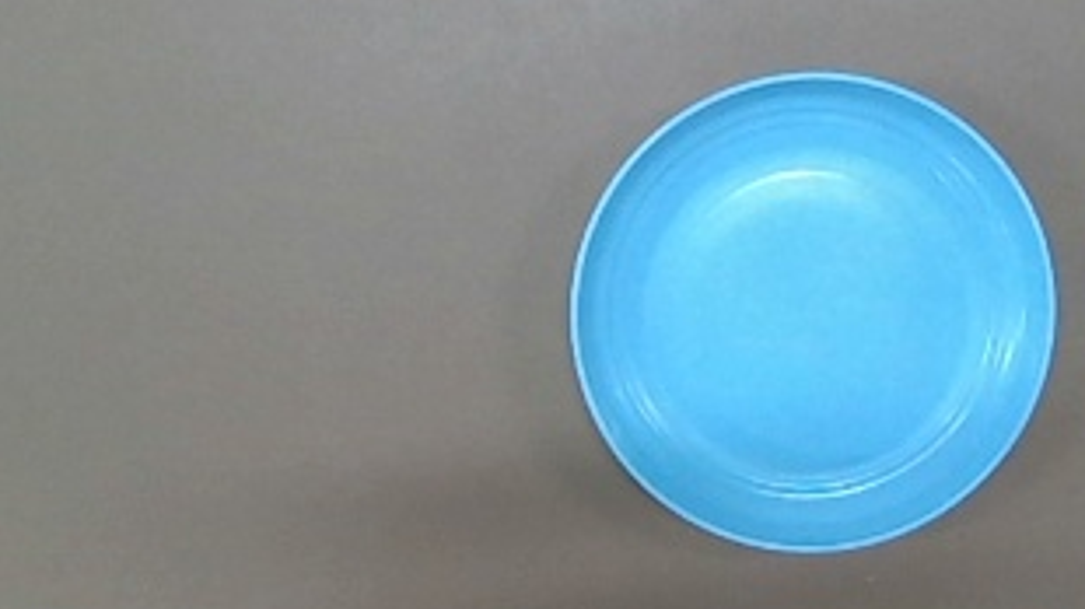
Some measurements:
- distance from camera to the blue plate: 57 cm
- the blue plate width: 20 cm
